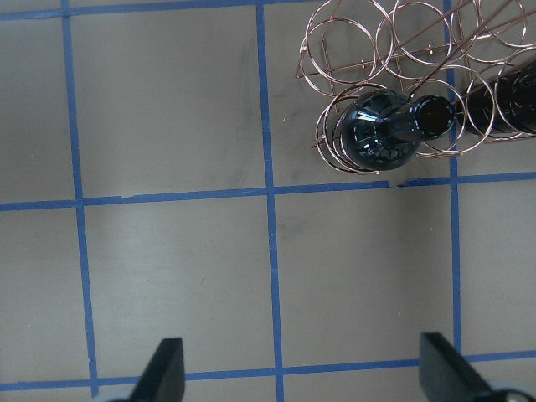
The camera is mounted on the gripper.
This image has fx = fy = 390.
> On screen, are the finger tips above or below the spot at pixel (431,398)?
Above.
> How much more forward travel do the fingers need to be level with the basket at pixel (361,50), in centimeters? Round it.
Approx. 35 cm.
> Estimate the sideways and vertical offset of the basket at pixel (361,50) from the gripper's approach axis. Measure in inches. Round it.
Right by 4 in, up by 9 in.
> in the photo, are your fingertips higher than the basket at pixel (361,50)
No.
